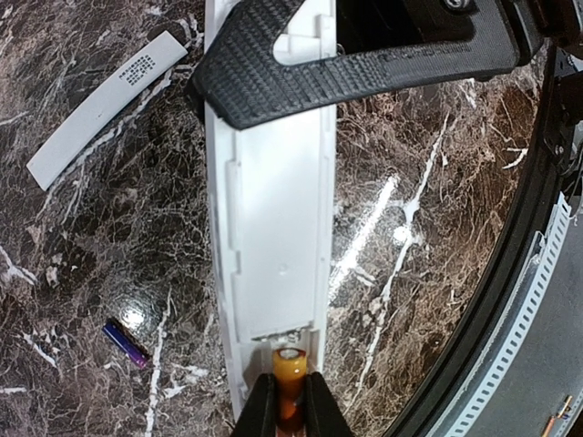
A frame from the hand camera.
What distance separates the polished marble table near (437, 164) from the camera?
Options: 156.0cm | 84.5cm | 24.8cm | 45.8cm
24.8cm
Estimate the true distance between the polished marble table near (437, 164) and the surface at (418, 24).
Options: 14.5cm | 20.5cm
20.5cm
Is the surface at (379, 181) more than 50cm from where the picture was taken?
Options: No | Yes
No
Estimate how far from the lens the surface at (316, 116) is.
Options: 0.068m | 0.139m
0.068m
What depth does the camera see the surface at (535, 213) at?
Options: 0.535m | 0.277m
0.277m
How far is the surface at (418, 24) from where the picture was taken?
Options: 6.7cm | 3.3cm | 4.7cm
6.7cm
